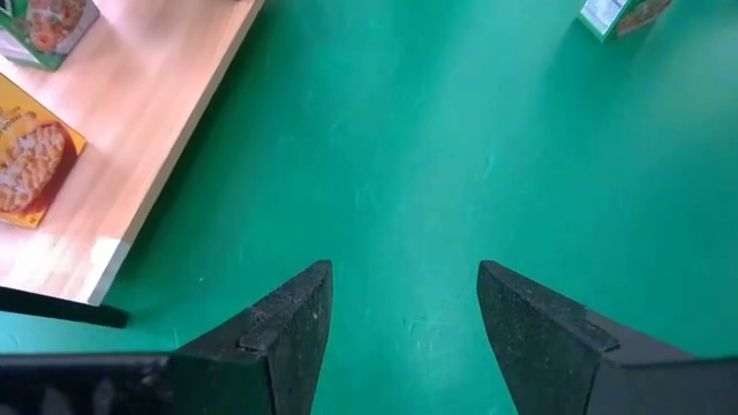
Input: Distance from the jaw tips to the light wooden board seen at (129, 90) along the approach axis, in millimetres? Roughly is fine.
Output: 212 millimeters
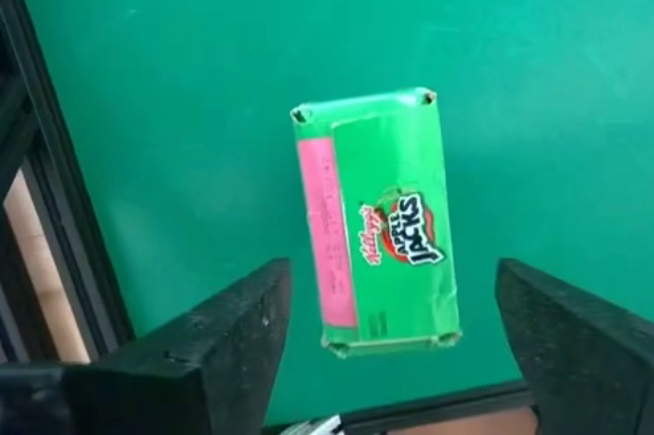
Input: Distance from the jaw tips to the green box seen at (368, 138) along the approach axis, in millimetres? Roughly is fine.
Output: 24 millimeters
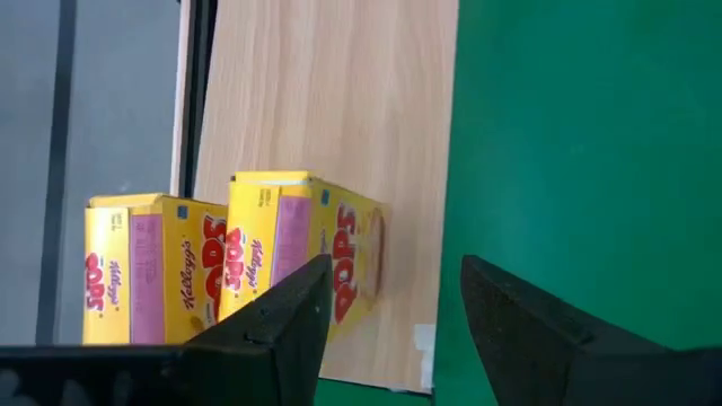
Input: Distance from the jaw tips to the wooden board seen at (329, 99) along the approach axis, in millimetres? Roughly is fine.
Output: 195 millimeters
